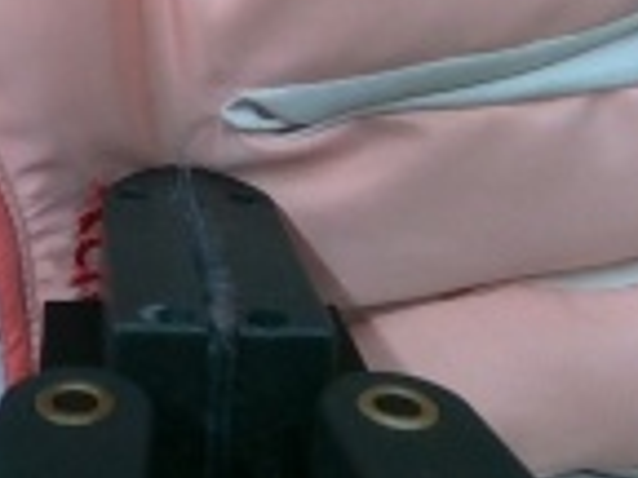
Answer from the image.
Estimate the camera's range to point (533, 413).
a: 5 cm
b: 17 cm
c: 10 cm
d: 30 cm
c
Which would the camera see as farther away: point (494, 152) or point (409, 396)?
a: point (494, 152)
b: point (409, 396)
a
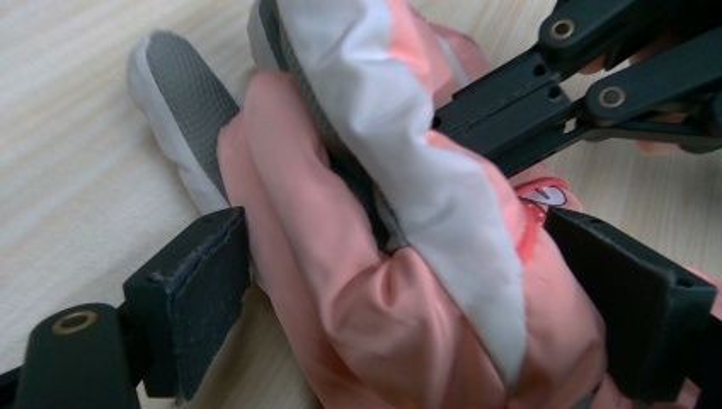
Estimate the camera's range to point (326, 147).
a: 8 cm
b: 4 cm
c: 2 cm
a
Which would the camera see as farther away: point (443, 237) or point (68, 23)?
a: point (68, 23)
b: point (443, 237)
a
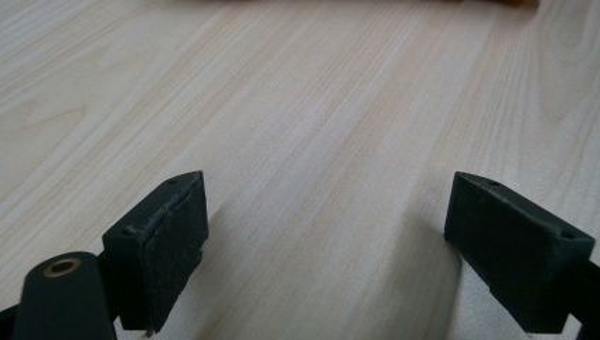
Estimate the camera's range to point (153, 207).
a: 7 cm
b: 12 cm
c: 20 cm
a
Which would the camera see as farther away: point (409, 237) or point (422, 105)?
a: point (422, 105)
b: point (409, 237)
a
